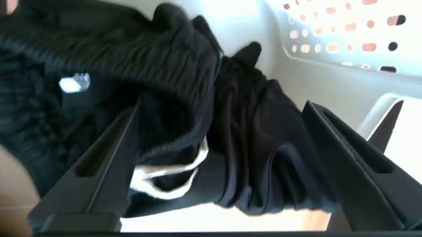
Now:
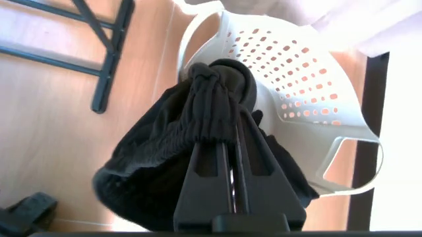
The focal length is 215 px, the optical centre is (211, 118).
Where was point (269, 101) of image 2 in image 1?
[271, 25]
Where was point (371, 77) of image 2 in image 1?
out of view
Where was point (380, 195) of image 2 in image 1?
[397, 141]
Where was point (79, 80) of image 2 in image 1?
out of view
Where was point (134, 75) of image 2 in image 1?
out of view
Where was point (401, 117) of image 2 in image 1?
out of view
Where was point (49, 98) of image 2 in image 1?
out of view
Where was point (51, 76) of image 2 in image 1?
out of view
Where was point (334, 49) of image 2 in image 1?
out of view
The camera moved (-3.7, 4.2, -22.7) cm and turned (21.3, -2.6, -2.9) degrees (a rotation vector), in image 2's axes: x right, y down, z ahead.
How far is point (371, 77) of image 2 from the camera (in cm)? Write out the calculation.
In image 1: out of view, so can't triangulate
Depth ≈ 87.3 cm
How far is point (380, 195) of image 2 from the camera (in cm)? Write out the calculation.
In image 1: (397, 141)
Lens distortion: small
Without the rotation = (397, 141) rotated by (-21.3, 2.6, 2.9) degrees = (438, 245)
Disparity in x = 438 − 380 = 58 px
Pixels from centre = 438 − 211 = 227 px
Depth = (focal length × move right − pixels from centre × move ahead) / disparity = (215 × (-3.7) − 227 × (-22.7)) / 58 = (-795.5 − (-5152.9)) / 58 = 4357.4 / 58 = 75.1 cm
